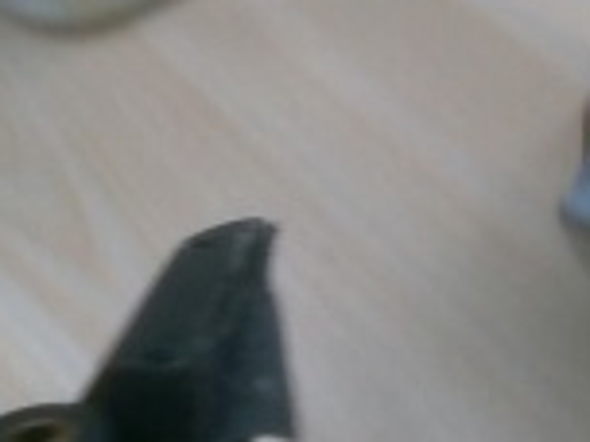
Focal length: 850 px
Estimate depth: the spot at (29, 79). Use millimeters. 202 millimeters.
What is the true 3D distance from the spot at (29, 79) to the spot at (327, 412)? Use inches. 4.2 inches.
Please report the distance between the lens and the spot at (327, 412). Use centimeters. 15.3 centimeters.
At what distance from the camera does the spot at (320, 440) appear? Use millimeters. 149 millimeters.
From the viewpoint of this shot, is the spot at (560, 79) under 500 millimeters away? Yes.
